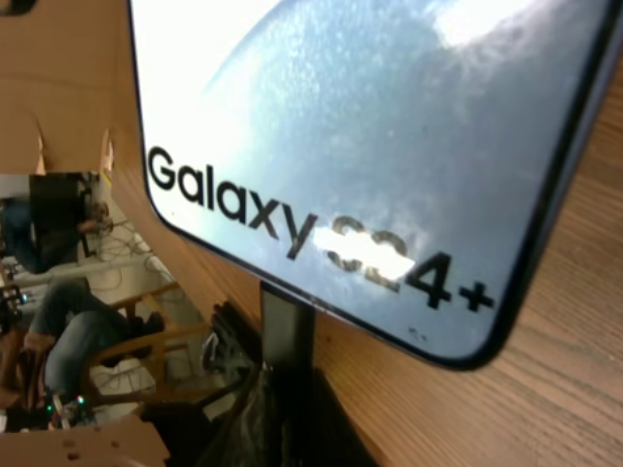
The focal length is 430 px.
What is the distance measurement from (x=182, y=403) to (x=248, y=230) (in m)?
0.295

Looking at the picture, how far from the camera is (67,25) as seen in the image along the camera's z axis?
0.658 meters

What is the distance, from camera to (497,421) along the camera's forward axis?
0.282 meters

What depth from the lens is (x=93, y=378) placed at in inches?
78.55

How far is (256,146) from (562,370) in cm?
24.9

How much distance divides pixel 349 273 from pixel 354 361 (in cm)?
32.0

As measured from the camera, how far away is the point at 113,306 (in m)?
2.311

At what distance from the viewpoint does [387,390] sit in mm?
350

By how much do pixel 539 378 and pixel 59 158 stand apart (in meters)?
0.776

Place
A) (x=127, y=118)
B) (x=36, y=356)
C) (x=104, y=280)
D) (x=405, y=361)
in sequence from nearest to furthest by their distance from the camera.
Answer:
1. (x=405, y=361)
2. (x=127, y=118)
3. (x=36, y=356)
4. (x=104, y=280)

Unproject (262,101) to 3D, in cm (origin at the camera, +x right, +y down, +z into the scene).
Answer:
(-0.8, -2.3, 7.4)

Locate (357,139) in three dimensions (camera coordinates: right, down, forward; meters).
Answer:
(0.007, -0.015, 0.066)

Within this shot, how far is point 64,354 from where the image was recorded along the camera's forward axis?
1846mm

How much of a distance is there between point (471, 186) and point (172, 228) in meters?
0.068

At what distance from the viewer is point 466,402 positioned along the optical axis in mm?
298

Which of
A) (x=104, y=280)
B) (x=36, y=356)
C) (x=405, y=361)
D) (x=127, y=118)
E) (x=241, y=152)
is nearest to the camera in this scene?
(x=241, y=152)

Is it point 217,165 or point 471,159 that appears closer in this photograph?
point 471,159

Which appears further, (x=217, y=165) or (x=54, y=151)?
(x=54, y=151)

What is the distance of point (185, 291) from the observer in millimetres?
615

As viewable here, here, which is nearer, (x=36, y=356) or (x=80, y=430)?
(x=80, y=430)

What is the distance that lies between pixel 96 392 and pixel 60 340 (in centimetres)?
30.0

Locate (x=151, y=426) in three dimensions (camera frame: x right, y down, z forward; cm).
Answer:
(-11.1, 13.4, 29.2)

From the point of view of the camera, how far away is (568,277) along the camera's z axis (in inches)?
9.41
